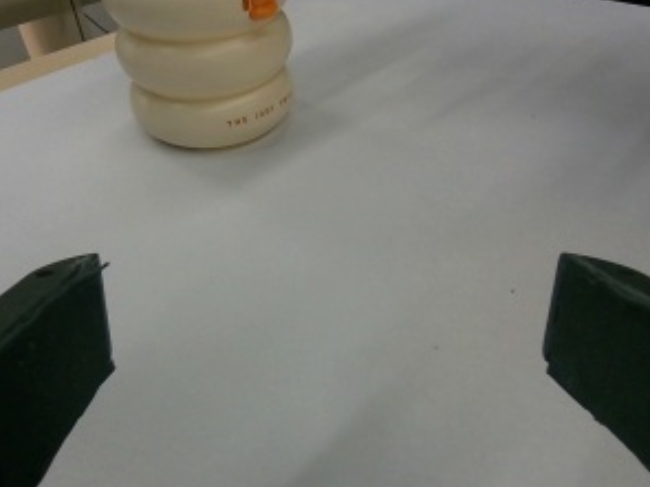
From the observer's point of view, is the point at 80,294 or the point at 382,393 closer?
the point at 80,294

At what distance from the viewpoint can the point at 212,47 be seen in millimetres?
242

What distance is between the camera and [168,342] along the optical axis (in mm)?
192

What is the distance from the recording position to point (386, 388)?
18.1 cm

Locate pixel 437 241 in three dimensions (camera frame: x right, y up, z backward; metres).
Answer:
(0.054, 0.001, -0.237)

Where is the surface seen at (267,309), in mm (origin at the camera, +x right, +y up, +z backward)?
(-25, -28, -205)

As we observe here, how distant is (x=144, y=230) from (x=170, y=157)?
6.4cm

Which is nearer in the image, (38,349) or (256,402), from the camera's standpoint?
(38,349)

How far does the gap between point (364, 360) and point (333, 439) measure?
0.034 meters

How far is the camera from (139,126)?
306mm

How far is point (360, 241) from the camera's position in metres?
0.236

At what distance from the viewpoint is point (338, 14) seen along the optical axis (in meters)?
0.449

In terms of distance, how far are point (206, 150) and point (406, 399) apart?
0.619ft

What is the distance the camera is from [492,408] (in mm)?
177

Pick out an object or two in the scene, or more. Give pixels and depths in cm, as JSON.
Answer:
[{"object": "cream cup", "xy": [208, 67], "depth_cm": 24.6}]

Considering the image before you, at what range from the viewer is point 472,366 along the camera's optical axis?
0.189 meters

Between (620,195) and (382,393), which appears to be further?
(620,195)

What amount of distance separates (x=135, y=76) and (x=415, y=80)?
0.200m
